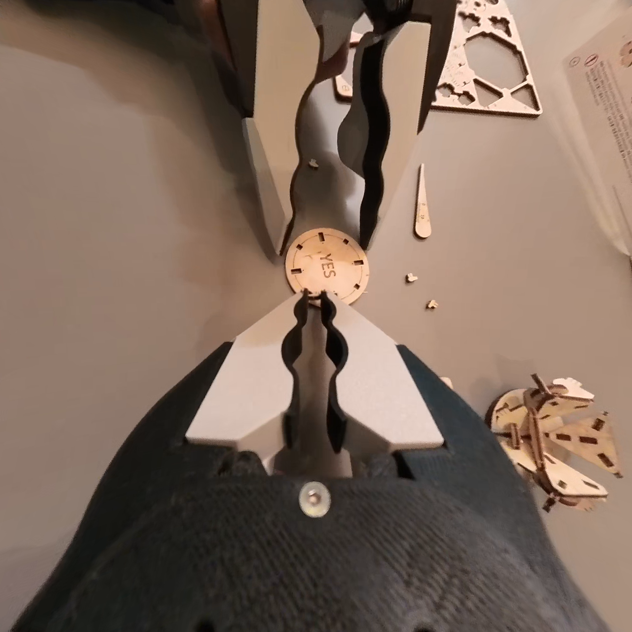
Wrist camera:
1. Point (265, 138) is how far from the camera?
Approximately 4 inches.
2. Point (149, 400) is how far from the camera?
Approximately 5 inches.
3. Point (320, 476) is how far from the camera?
Approximately 6 inches.
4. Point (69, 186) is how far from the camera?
Approximately 6 inches.
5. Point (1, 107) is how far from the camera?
Approximately 6 inches.
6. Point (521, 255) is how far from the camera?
Approximately 8 inches.
